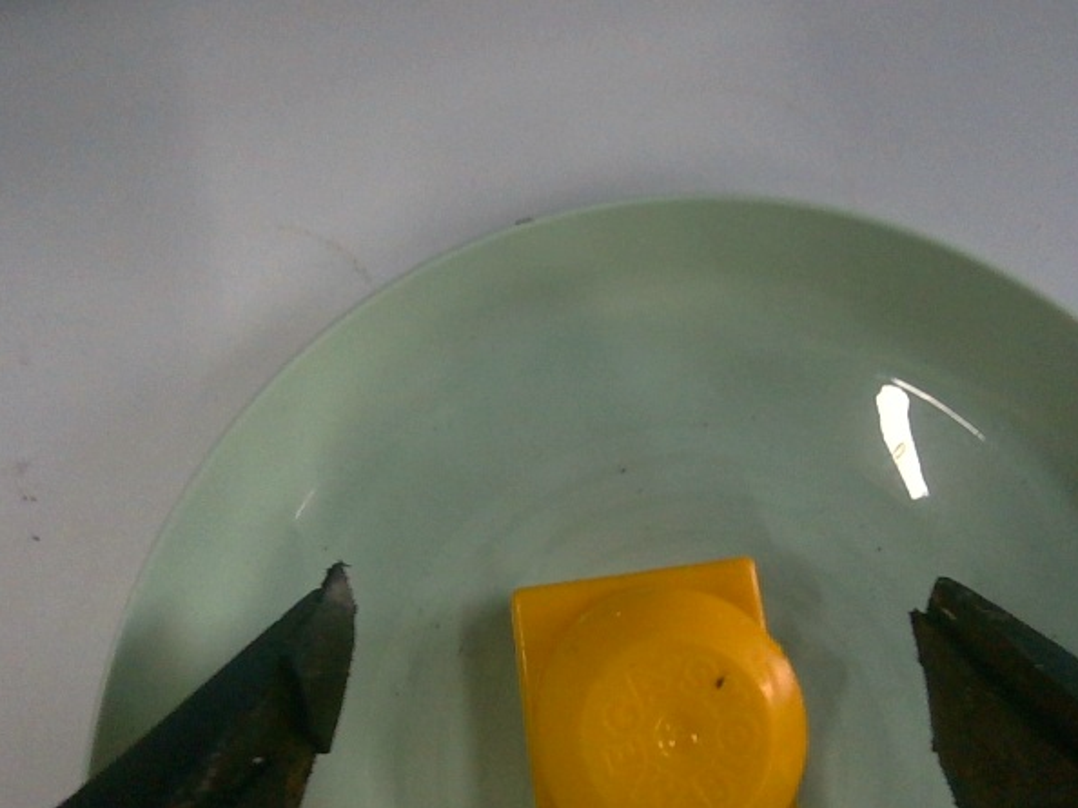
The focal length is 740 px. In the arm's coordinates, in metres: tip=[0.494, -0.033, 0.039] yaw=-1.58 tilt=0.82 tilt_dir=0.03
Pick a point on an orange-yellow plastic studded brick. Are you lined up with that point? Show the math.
Orange-yellow plastic studded brick: pixel (663, 725)
Going straight down, the gripper lands at: (630, 615)
Gap right in the image: about 0.003 m
Gap up in the image: about -0.013 m
Image right, in the arm's axes = (cos(yaw), sin(yaw)) = (cos(-1.58), sin(-1.58)) = (-0.009, -1.000)
Image up, in the arm's axes = (-sin(yaw), cos(yaw)) = (1.000, -0.009)
Move = gap right * image right + gap up * image up = 0.003 * (-0.009, -1.000) + (-0.013) * (1.000, -0.009) = (-0.013, -0.003) m
Target = tip + move = (0.494, -0.033) + (-0.013, -0.003) = (0.481, -0.036) m
Distance to move = sqrt((-0.013)^2 + (-0.003)^2) = 0.013 m
Lined up (within 0.02 m)? 0.013 < 0.02, so yes
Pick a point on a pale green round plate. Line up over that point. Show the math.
Pale green round plate: pixel (695, 402)
Going straight down, the gripper lands at: (630, 615)
Gap right in the image: about 0.014 m
Gap up in the image: about 0.038 m
Image right, in the arm's axes = (cos(yaw), sin(yaw)) = (cos(-1.58), sin(-1.58)) = (-0.009, -1.000)
Image up, in the arm's axes = (-sin(yaw), cos(yaw)) = (1.000, -0.009)
Move = gap right * image right + gap up * image up = 0.014 * (-0.009, -1.000) + 0.038 * (1.000, -0.009) = (0.038, -0.014) m
Target = tip + move = (0.494, -0.033) + (0.038, -0.014) = (0.532, -0.047) m
Distance to move = sqrt(0.038^2 + (-0.014)^2) = 0.040 m
Lined up already (within 0.02 m)? 0.040 >= 0.02, so no
